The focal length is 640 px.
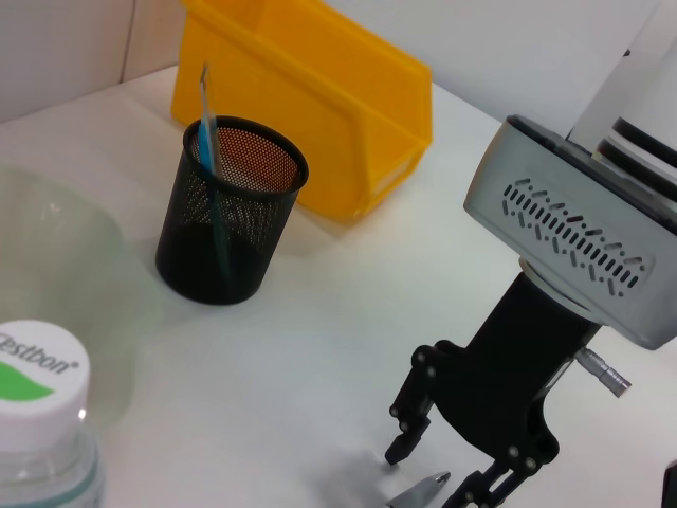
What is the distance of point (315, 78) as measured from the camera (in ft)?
1.62

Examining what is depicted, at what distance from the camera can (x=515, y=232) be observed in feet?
0.72

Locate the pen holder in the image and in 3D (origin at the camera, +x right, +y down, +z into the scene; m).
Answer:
(227,212), at (-0.064, -0.028, 0.399)

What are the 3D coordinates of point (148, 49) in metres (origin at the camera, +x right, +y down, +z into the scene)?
(-0.174, -0.198, 0.620)

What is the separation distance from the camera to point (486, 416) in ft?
0.99

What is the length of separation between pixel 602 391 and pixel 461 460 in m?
0.17

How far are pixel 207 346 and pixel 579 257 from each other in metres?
0.27

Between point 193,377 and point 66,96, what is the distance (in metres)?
0.30

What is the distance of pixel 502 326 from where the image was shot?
28.5 centimetres

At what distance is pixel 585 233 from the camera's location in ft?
0.66

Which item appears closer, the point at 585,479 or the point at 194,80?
the point at 585,479

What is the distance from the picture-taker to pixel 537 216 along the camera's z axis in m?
0.21

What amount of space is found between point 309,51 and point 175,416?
0.40m

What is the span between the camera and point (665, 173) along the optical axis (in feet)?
0.79

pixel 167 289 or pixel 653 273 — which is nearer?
pixel 653 273

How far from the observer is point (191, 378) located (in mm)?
396

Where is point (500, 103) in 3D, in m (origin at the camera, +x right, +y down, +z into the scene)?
(0.234, -0.212, 0.895)

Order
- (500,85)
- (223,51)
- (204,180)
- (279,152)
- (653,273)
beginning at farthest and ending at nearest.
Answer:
(500,85) > (223,51) > (279,152) > (204,180) > (653,273)

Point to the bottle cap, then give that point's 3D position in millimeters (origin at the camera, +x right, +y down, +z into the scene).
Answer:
(37,370), at (-85, 33, 189)
